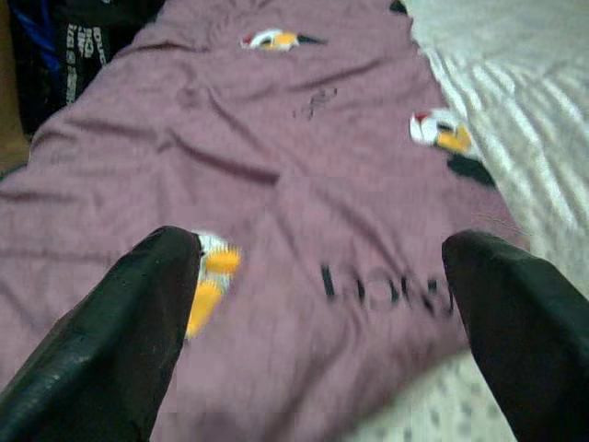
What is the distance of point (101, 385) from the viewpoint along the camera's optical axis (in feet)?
0.181

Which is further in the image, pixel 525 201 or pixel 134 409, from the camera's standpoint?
pixel 525 201

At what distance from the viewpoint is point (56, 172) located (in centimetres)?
37.1

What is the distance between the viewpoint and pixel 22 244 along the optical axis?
0.310 metres

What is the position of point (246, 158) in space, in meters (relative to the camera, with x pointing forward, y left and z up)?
(0.381, 0.051, 0.061)

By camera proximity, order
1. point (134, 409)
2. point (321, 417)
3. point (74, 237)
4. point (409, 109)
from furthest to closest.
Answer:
point (409, 109) > point (74, 237) > point (321, 417) > point (134, 409)

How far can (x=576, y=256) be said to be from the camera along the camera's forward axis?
1.105ft

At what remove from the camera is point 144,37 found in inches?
25.83

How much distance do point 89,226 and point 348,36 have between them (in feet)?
1.670

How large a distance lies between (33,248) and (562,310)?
14.05 inches

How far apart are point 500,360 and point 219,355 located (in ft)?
0.474

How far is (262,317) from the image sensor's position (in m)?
0.206

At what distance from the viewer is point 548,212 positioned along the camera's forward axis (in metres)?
0.375

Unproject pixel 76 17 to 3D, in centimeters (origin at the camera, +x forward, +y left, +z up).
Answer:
(97.1, 57.5, 52.9)

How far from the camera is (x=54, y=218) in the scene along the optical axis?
1.092 ft

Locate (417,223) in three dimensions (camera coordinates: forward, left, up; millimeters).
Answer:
(263, -86, -3)

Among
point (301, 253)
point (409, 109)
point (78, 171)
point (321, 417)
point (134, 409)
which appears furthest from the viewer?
point (409, 109)

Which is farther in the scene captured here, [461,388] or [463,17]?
[463,17]

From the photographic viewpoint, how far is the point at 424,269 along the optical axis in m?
0.238

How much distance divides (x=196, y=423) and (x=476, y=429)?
17.7 cm

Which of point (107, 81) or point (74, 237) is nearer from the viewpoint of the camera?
point (74, 237)

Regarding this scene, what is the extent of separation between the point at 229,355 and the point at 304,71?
17.25 inches

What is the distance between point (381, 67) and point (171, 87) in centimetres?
29.5
